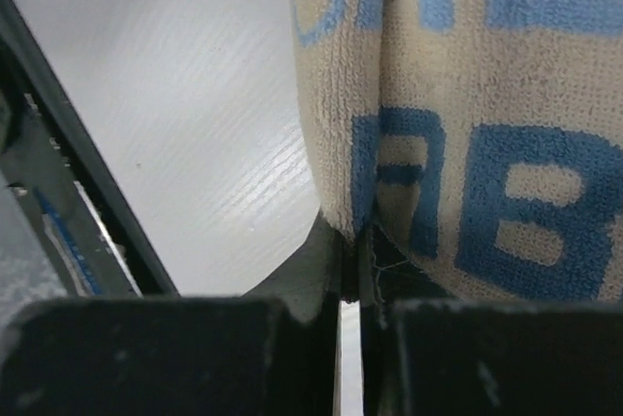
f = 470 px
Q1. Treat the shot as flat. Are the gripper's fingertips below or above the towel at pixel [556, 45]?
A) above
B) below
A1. B

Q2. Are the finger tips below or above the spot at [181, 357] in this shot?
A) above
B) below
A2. A

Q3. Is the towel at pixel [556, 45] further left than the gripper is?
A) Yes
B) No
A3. B

